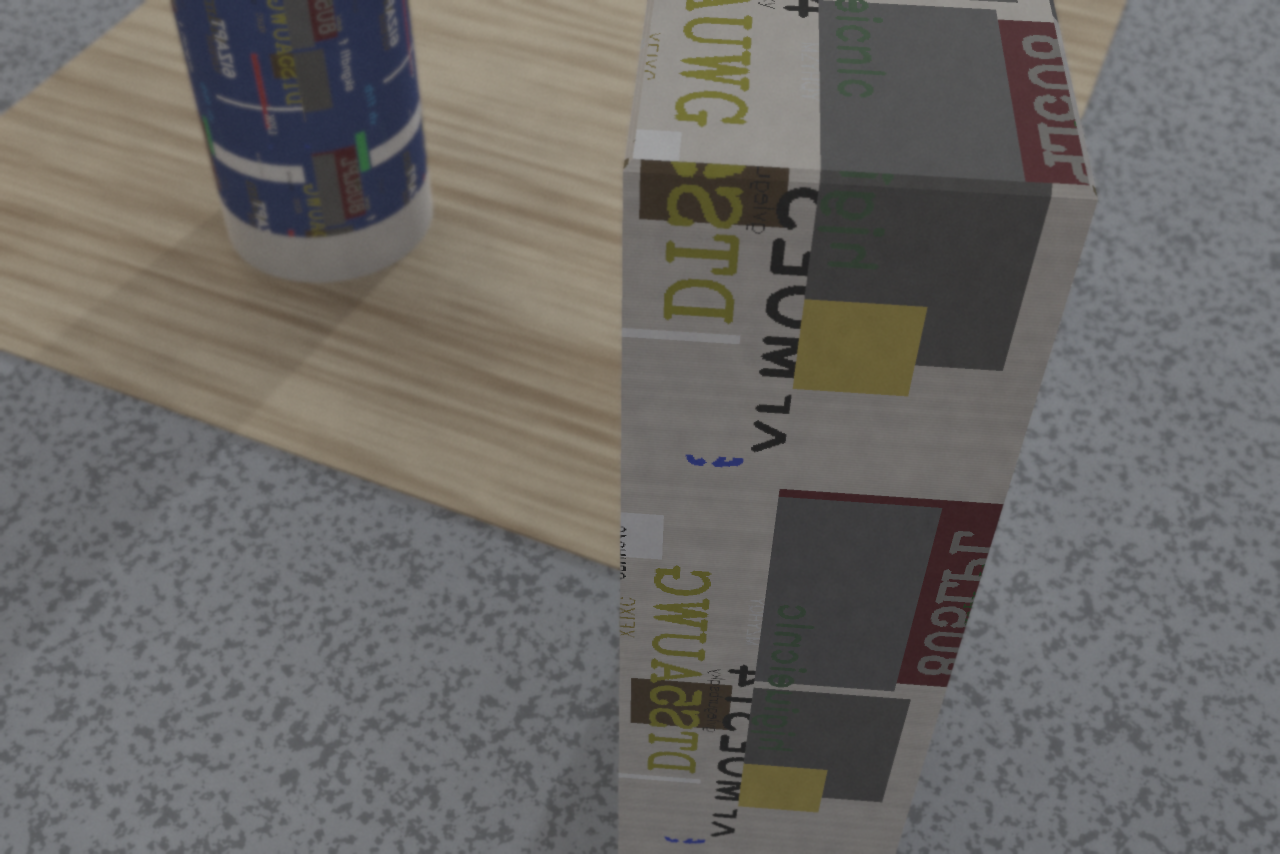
From the viewpoint of this photo, point (337, 606) is 30.5 centimetres away.
Of point (644, 645) and point (635, 459), the camera is farther from point (644, 645).
Checking point (331, 569) against point (984, 405), the one with less depth is point (984, 405).
The range from the camera to point (935, 30) is 13.6 centimetres.
Point (769, 119) sits 12.6 centimetres from the camera.
